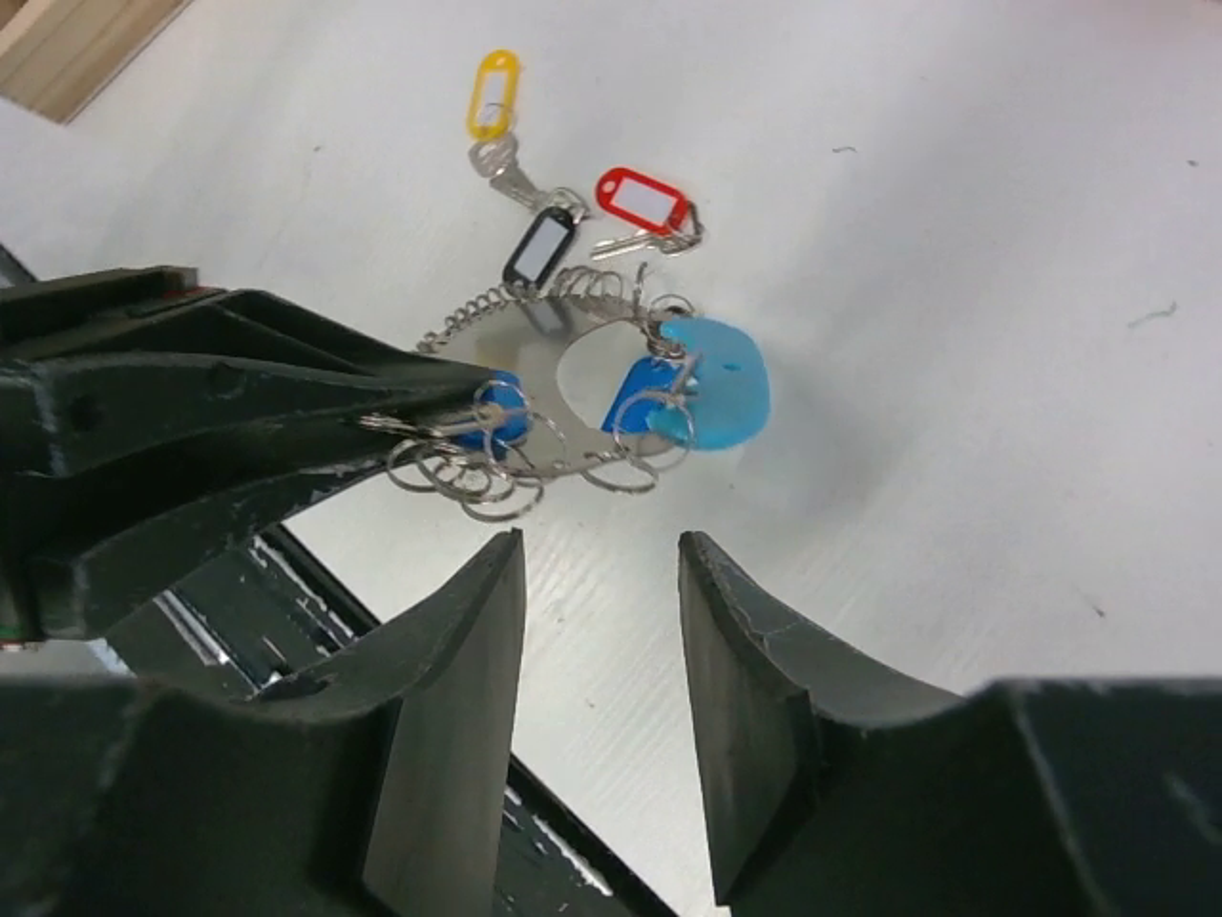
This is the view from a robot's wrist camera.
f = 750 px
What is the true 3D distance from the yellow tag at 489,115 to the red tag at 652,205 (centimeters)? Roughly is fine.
Around 10 centimeters
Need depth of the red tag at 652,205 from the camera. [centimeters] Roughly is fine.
Around 34 centimeters
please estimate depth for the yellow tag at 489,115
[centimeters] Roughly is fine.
Around 37 centimeters
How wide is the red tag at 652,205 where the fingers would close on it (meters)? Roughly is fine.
Around 0.02 meters
